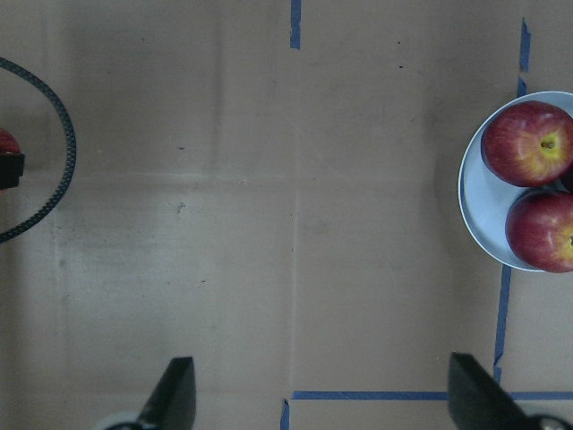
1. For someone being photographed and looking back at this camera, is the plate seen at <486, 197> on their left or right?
left
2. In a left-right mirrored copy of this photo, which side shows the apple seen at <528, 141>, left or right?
left
